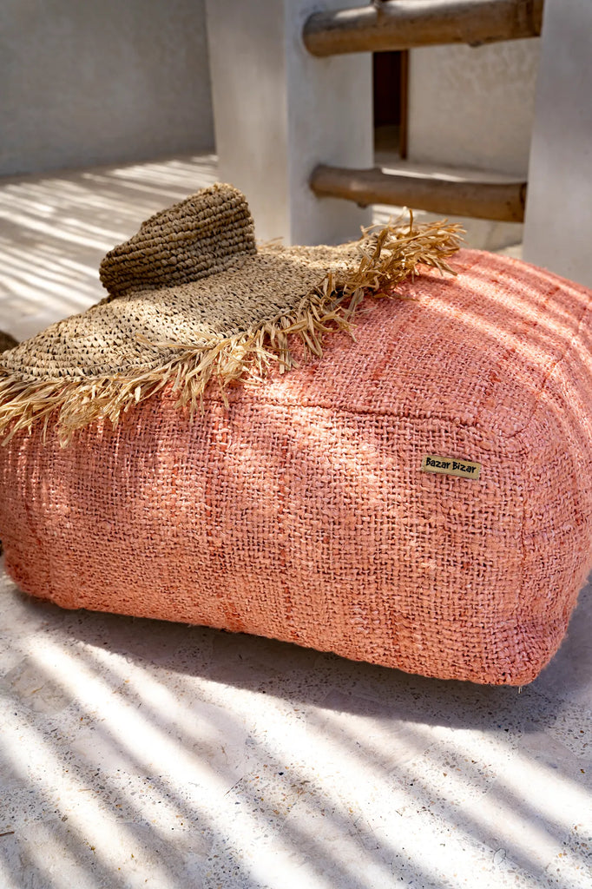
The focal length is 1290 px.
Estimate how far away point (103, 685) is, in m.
1.298
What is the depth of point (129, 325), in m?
1.323
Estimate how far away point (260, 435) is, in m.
1.248
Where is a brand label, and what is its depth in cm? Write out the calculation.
Pixel: (450, 467)
Opposite edges: (421, 461), (480, 471)
Span in the image = √((480 − 421)² + (471 − 461)²) = 60 px
True span ≈ 5.5 cm
Depth = focal length × true span / span in the image = 1290 × 5.5 / 60 = 118.2 cm
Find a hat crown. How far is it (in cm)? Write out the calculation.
Pixel: (182, 244)
Opposite edges: (102, 283), (248, 212)
Span in the image = √((248 − 102)² + (283 − 212)²) = 162 px
True span ≈ 17.9 cm
Depth = focal length × true span / span in the image = 1290 × 17.9 / 162 = 142.5 cm
